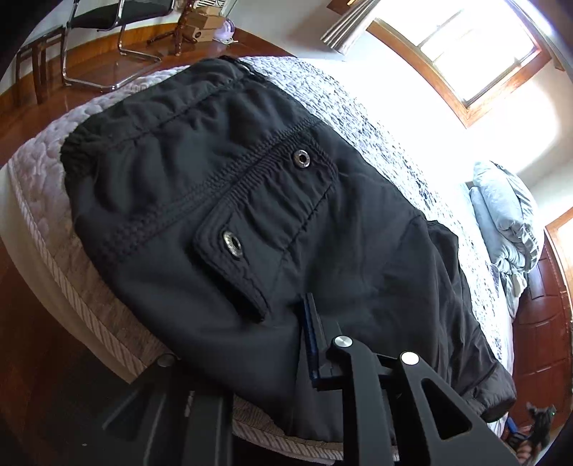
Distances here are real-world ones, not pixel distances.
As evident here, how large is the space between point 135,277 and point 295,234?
0.084 meters

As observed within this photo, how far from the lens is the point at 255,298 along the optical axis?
0.092 metres

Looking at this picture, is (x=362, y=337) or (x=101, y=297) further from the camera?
(x=362, y=337)

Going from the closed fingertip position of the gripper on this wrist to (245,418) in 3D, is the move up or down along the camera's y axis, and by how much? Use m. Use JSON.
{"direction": "down", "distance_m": 0.079}

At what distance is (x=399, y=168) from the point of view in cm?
44.6

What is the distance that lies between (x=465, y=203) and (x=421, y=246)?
4.316ft

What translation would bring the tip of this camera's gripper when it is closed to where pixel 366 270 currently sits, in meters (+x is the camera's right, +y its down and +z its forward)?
(0.057, -0.015, 0.018)

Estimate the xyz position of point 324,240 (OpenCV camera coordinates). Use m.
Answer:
(0.024, -0.001, 0.137)

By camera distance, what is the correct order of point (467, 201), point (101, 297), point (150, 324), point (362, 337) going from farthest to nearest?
point (467, 201)
point (362, 337)
point (101, 297)
point (150, 324)

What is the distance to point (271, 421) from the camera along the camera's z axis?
0.369ft

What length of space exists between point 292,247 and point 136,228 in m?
0.079

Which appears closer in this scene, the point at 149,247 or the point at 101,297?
the point at 149,247

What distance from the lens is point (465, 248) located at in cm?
50.5

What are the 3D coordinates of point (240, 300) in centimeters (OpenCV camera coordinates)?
(-2.0, 2.5, 8.9)

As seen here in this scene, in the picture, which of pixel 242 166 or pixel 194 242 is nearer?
pixel 194 242

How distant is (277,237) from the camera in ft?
0.371

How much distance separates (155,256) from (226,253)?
3.0cm

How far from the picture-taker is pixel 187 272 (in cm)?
7.9

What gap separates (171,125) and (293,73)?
449 mm

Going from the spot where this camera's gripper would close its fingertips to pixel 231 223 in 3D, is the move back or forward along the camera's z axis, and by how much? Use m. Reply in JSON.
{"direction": "back", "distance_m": 0.034}

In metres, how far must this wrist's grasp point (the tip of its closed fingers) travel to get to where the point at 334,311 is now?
0.030

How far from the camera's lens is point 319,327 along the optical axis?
3.56 inches

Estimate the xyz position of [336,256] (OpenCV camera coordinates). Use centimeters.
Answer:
(3.2, 0.9, 13.7)

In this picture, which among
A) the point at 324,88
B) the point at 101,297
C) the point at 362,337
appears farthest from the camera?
the point at 324,88

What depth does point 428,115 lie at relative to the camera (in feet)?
5.141

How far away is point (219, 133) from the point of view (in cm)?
11.0

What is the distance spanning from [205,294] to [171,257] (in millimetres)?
20
